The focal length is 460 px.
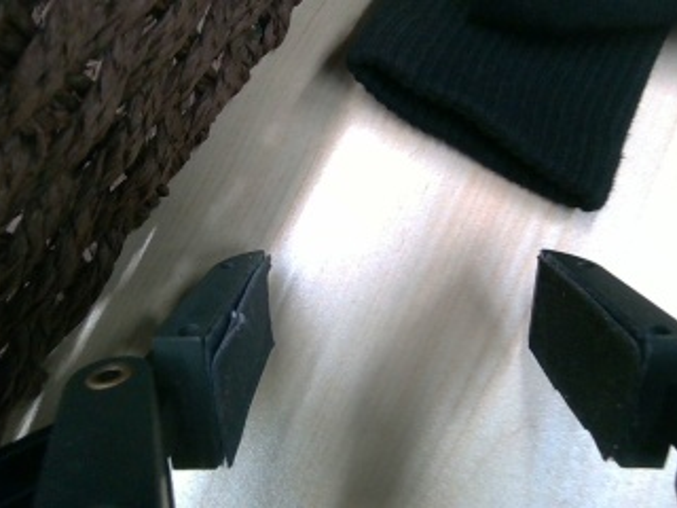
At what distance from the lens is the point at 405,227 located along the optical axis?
0.387 ft

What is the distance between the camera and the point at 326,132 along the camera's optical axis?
0.399 feet

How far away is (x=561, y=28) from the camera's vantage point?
118mm

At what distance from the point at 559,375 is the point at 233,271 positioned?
0.213 feet

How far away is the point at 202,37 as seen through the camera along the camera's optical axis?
9.9 centimetres

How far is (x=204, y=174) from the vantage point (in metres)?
0.119

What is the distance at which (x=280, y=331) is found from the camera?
114 millimetres

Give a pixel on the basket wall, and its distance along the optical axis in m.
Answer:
(47, 159), 0.077 m

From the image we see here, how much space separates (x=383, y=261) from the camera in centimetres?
11.7

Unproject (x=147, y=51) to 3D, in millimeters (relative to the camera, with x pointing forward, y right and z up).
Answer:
(87, -36, 38)

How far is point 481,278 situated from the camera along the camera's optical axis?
116 millimetres

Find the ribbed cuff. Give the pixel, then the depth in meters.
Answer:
(513,96), 0.116 meters

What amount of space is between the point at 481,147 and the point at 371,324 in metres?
0.054

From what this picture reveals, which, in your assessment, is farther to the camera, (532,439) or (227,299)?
(532,439)

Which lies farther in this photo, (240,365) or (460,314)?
(460,314)

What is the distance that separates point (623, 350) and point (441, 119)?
0.241 feet

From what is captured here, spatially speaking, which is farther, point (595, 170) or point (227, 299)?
point (595, 170)

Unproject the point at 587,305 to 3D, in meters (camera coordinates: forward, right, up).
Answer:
(0.076, 0.042, -0.009)

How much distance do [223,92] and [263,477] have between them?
0.094m
